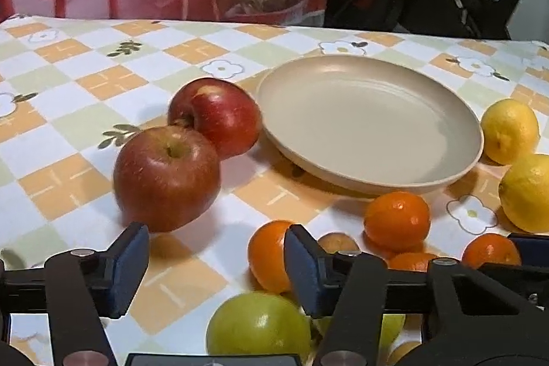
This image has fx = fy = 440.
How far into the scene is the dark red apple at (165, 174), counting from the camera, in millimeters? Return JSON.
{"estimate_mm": 243}
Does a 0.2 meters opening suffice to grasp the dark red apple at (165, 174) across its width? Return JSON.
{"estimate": true}
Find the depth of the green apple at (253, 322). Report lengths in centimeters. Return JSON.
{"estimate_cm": 17.1}
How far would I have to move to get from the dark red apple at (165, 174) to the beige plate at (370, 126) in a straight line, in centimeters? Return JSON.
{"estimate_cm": 20.7}
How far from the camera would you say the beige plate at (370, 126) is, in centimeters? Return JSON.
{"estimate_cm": 36.7}
